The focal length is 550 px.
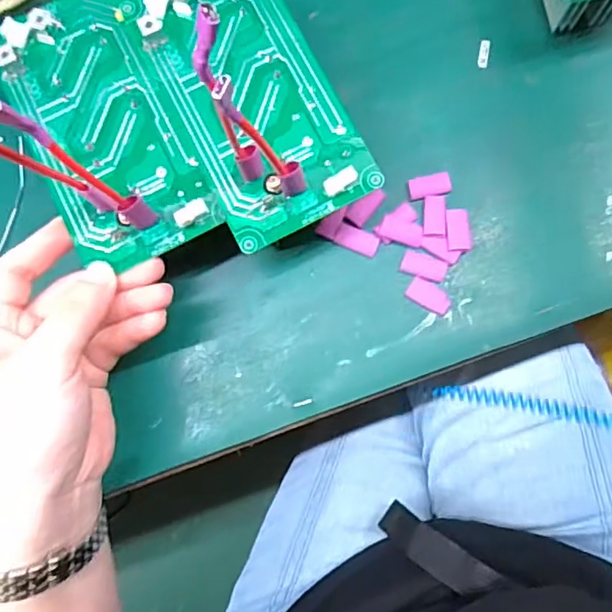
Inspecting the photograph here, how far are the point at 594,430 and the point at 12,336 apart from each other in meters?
0.416

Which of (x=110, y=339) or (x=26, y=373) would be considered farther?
(x=110, y=339)

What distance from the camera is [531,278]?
0.309 m

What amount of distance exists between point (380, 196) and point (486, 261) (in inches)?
2.83

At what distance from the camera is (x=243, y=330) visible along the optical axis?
12.79 inches

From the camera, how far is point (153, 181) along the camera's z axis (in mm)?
282

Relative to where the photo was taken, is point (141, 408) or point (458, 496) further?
point (458, 496)

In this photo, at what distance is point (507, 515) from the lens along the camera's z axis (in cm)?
43.8

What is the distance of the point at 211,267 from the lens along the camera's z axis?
33.6 cm

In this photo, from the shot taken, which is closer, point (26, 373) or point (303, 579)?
point (26, 373)

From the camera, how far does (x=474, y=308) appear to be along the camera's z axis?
12.09 inches

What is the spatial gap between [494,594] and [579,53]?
1.063 feet

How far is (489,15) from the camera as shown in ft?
1.086

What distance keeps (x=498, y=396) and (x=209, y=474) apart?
0.721m

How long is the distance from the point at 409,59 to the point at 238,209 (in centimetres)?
15.6

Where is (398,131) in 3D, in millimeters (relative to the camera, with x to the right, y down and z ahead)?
(56, -105, 326)

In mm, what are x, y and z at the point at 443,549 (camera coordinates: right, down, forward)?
(90, 160, 365)

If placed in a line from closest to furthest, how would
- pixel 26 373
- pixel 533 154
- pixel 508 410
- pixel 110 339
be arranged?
pixel 26 373 → pixel 110 339 → pixel 533 154 → pixel 508 410

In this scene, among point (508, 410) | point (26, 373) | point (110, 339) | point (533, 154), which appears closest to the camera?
point (26, 373)

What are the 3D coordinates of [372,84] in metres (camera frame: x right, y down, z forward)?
(0.041, -0.136, 0.332)

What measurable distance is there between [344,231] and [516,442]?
0.239 meters

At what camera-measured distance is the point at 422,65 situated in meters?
0.333

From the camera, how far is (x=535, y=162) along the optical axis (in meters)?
0.319
